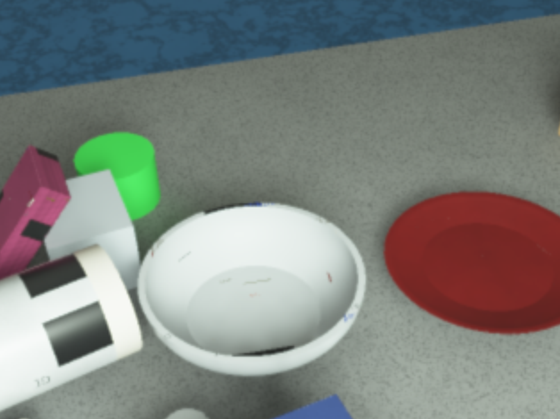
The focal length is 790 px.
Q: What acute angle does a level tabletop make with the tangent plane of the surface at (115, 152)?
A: Roughly 0 degrees
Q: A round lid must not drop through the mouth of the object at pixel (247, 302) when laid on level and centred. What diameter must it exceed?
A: Roughly 12.3 cm
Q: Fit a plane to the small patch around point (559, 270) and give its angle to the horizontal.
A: Roughly 15 degrees
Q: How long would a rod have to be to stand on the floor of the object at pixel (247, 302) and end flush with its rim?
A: Roughly 3.2 cm
